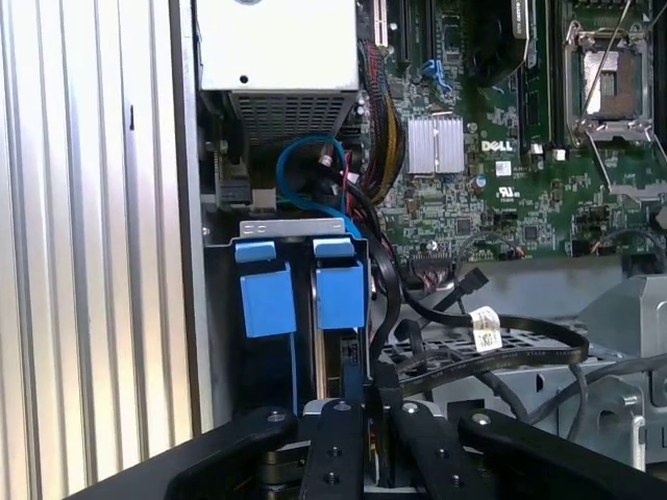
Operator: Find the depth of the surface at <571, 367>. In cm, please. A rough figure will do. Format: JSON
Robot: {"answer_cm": 21}
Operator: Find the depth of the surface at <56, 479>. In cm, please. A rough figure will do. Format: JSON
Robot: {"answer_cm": 31}
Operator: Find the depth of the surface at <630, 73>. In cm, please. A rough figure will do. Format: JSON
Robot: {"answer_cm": 34}
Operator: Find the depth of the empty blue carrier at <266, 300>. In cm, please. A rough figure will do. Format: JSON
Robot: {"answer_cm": 17}
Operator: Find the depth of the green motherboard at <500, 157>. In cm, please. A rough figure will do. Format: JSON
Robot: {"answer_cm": 33}
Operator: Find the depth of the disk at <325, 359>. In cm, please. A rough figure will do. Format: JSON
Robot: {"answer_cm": 18}
